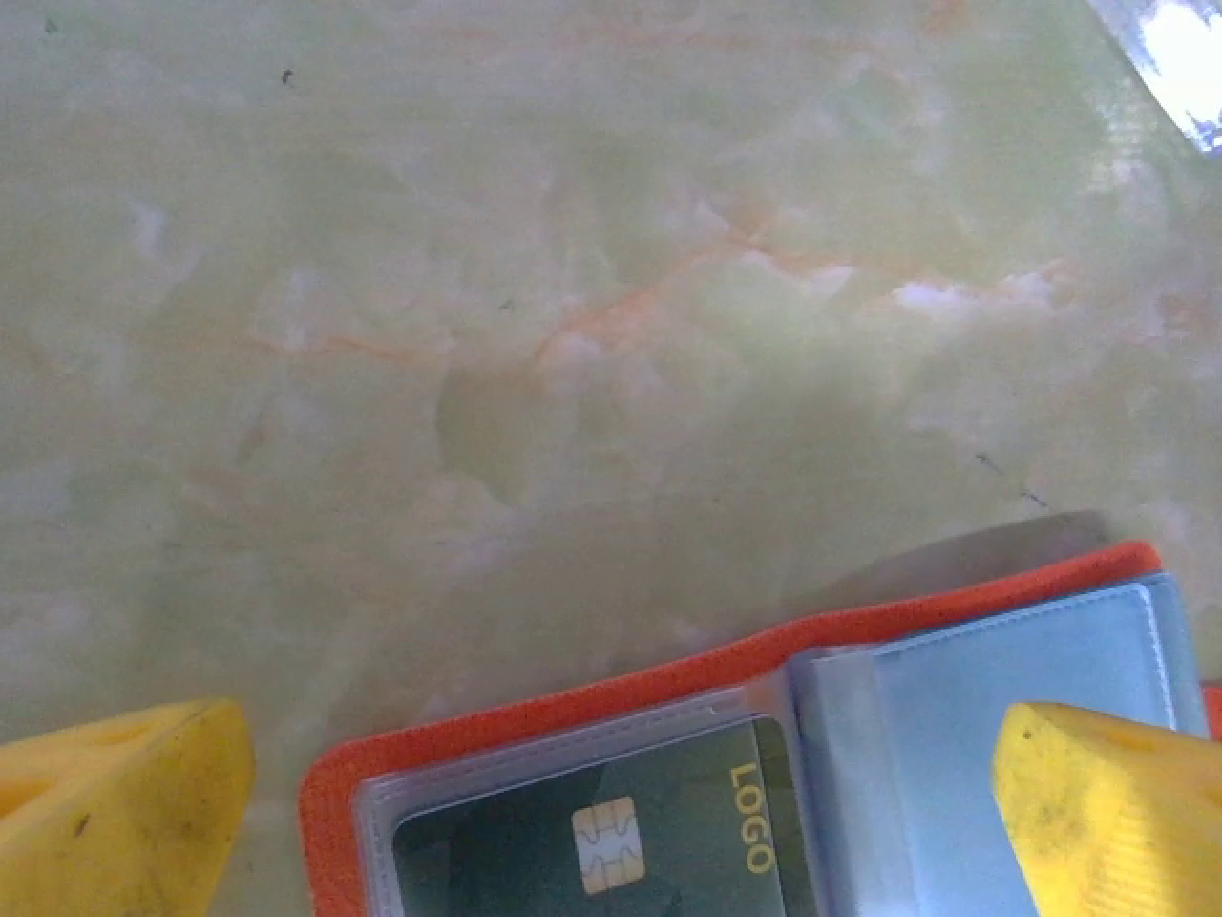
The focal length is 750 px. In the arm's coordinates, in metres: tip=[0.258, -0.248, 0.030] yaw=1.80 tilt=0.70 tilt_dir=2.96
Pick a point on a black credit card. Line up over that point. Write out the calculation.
Black credit card: at (676, 830)
Going straight down, the gripper lands at: (599, 681)
Gap right in the image: about 0.010 m
Gap up in the image: about -0.020 m
Image right, in the arm's axes = (cos(yaw), sin(yaw)) = (cos(1.80), sin(1.80)) = (-0.227, 0.974)
Image up, in the arm's axes = (-sin(yaw), cos(yaw)) = (-0.974, -0.227)
Move = gap right * image right + gap up * image up = 0.010 * (-0.227, 0.974) + (-0.020) * (-0.974, -0.227) = (0.017, 0.014) m
New position = tip + move = (0.258, -0.248) + (0.017, 0.014) = (0.275, -0.234) m
Distance to move = sqrt(0.017^2 + 0.014^2) = 0.022 m
Lined up before the move (within 0.02 m)? 0.022 >= 0.02, so no
